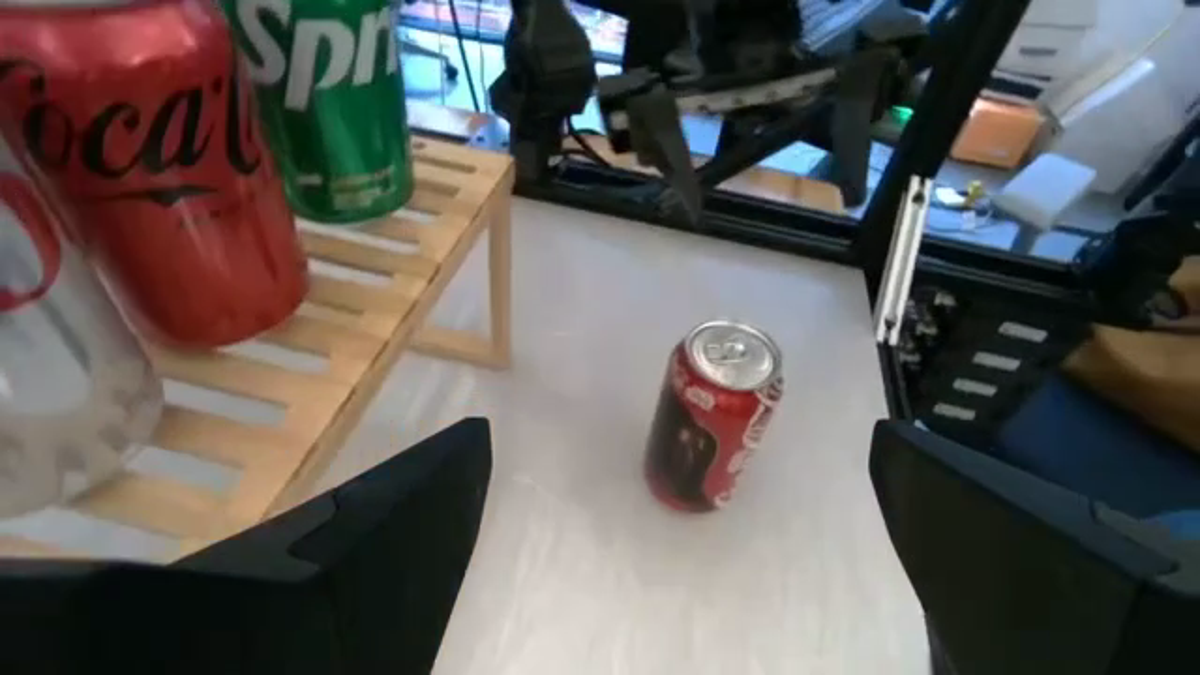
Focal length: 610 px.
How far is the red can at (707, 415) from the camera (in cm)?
34.1
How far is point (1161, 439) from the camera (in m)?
0.935
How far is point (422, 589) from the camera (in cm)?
8.1
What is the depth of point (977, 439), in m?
0.722
